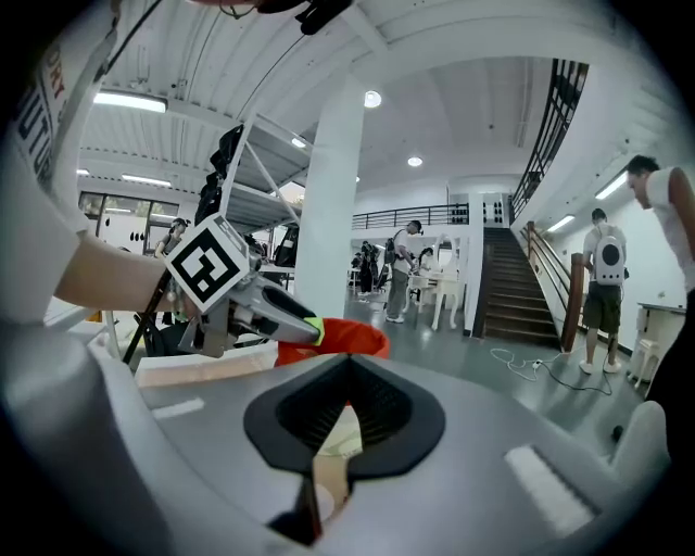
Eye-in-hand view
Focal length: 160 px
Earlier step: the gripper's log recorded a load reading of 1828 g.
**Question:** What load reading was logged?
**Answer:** The logged load reading was 1828 g.

**Question:** Between the spot at (324, 216) and the spot at (477, 141), which is nearer the lens?
**Answer:** spot at (324, 216)

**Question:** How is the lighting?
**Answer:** The room is brightly lit by ceiling lights, while the corners of the image are black from the fisheye lens.

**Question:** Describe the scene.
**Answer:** A wide fisheye view shows a large white indoor space with a column, metal shelving and a staircase leading to an upper level. Several people stand around the room, some wearing backpacks. In the foreground are a grey device with a black jaw, an arm beside another gripper with a square marker, and an orange-red container.

**Question:** Which sits further from the lens, the point seen at (353, 337) or the spot at (439, 294)?
**Answer:** spot at (439, 294)

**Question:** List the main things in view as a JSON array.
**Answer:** ["staircase", "railings", "white column", "people", "metal shelving", "black and white square marker", "gripper", "orange-red container", "ceiling lights", "white table", "cable on the floor"]

